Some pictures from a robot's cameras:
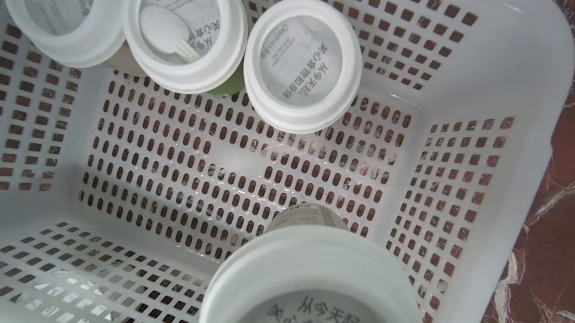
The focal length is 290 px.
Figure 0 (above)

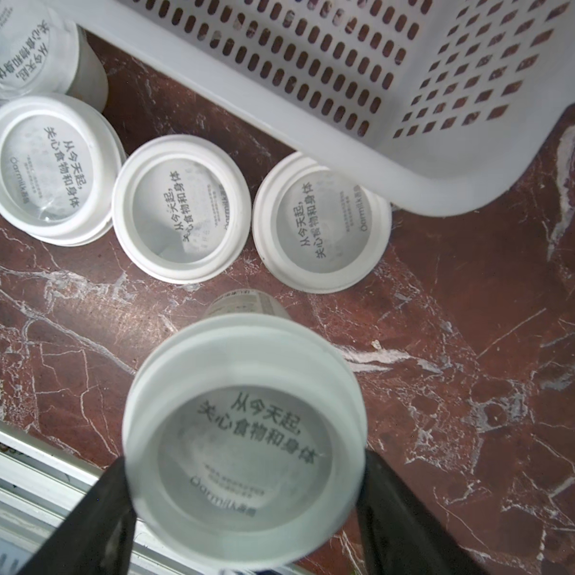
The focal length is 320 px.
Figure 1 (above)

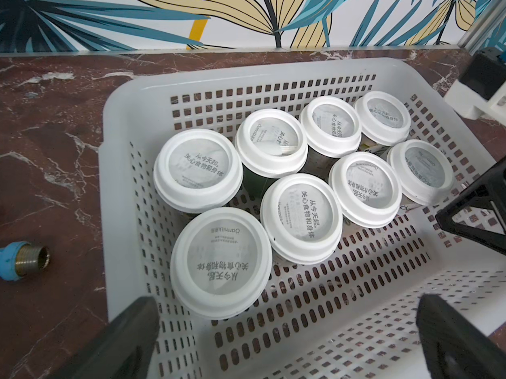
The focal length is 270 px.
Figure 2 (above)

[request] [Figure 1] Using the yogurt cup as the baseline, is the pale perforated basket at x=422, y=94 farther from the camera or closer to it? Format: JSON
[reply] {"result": "farther"}
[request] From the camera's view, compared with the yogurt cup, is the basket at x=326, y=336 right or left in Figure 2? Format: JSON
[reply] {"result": "right"}
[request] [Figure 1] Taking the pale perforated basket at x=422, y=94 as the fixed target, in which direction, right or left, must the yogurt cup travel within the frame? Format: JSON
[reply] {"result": "right"}
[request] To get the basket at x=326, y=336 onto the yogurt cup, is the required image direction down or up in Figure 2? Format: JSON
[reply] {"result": "up"}
